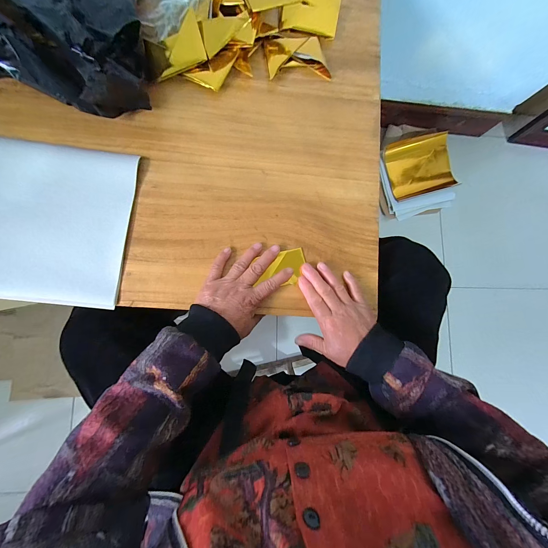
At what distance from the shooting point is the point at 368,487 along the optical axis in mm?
189

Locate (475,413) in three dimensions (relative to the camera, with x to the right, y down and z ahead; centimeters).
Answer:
(21.8, 15.0, 27.3)

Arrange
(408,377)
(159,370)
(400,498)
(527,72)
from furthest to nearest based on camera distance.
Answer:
1. (527,72)
2. (408,377)
3. (159,370)
4. (400,498)

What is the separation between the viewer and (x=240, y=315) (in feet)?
1.081

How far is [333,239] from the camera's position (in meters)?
0.385

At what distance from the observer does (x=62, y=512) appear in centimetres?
18.8

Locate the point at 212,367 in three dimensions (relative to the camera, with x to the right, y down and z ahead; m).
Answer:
(-0.071, 0.108, 0.292)

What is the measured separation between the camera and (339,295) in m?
0.354

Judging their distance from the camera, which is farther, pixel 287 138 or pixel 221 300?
pixel 287 138

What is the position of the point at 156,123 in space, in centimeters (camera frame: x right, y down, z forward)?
(-17.7, -22.8, 38.2)

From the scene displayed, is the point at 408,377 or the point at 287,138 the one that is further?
the point at 287,138

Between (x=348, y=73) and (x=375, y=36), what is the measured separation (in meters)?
0.086

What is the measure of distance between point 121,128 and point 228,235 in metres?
0.225

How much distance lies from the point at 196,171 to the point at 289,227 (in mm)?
163

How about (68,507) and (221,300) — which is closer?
(68,507)

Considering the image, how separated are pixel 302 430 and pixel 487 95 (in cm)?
108.6

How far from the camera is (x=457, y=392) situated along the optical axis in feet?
0.916

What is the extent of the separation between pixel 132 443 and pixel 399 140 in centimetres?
108.5

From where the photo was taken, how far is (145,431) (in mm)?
240

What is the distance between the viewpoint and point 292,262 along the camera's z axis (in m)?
0.373

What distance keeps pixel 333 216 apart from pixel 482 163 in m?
1.002

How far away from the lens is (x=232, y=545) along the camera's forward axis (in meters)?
0.162

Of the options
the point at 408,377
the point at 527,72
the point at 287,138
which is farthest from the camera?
the point at 527,72
